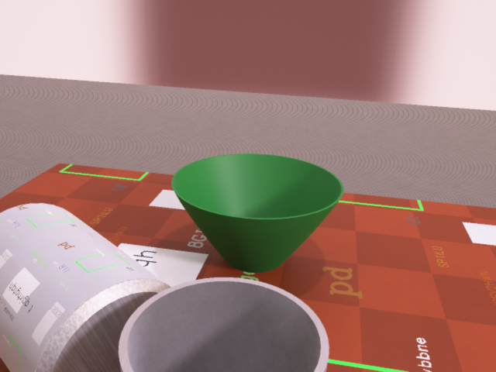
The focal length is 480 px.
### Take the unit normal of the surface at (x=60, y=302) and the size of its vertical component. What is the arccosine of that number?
roughly 31 degrees

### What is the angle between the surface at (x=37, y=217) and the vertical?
roughly 86 degrees

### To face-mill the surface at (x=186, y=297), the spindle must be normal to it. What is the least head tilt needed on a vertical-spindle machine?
roughly 88 degrees

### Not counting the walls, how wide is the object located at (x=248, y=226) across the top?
roughly 11.9 centimetres

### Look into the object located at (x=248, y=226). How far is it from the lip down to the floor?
roughly 5.7 centimetres

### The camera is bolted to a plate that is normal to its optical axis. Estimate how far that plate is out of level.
roughly 67 degrees

